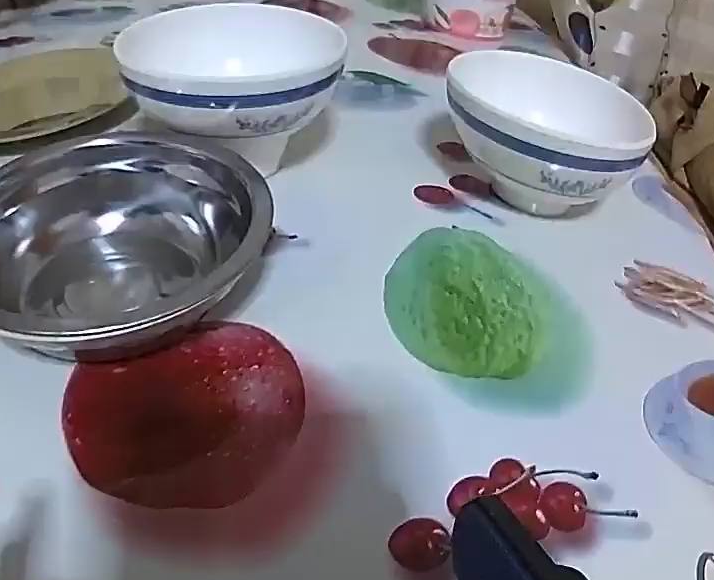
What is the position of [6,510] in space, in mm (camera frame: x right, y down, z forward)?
(-103, 68, 156)

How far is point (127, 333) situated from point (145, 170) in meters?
0.11

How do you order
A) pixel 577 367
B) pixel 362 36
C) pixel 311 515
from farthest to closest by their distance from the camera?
pixel 362 36, pixel 577 367, pixel 311 515

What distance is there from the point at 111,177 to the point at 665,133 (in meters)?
0.65

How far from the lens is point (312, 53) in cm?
30.1

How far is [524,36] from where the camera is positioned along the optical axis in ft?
1.92

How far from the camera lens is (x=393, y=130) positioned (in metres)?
0.37

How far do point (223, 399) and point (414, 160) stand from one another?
7.63 inches

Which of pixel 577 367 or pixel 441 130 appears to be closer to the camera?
pixel 577 367

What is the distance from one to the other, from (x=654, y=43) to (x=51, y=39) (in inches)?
27.03

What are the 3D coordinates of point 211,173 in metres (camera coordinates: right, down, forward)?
(-0.059, -0.049, 0.248)

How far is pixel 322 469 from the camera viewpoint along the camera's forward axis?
0.19m

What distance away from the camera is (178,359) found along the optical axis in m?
0.21

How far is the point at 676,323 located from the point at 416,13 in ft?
1.51

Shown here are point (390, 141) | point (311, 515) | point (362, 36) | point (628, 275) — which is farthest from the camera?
point (362, 36)

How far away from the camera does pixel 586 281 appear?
0.28 meters

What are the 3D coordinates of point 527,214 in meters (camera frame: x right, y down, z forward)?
(0.090, -0.039, 0.313)

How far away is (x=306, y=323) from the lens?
234 millimetres

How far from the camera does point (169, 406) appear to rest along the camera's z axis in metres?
0.20

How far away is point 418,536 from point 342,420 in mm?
48

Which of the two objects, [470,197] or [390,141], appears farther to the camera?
[390,141]

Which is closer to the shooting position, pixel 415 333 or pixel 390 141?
pixel 415 333

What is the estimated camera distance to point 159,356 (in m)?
0.21
